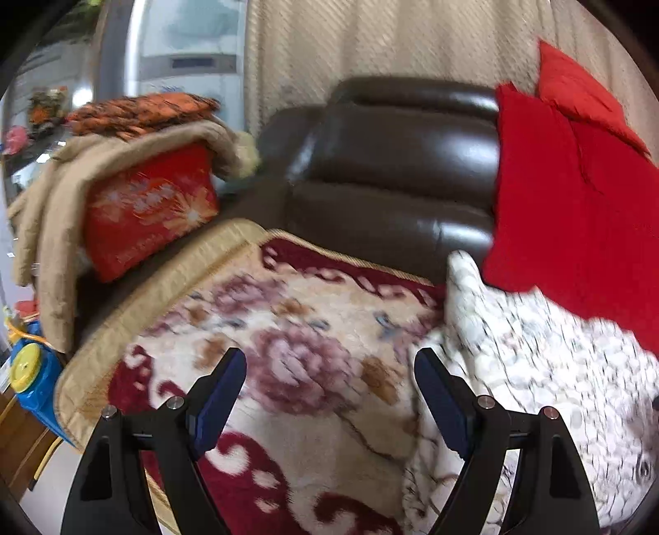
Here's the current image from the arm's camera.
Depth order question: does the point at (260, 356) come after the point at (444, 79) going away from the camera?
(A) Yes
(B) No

(B)

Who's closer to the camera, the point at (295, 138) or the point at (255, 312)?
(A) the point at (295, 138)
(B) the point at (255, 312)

(B)

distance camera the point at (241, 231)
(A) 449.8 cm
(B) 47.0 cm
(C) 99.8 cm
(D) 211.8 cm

(B)

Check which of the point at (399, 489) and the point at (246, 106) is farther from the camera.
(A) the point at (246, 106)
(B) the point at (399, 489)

(A)

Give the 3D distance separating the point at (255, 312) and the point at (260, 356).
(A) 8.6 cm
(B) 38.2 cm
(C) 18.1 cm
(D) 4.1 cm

(A)

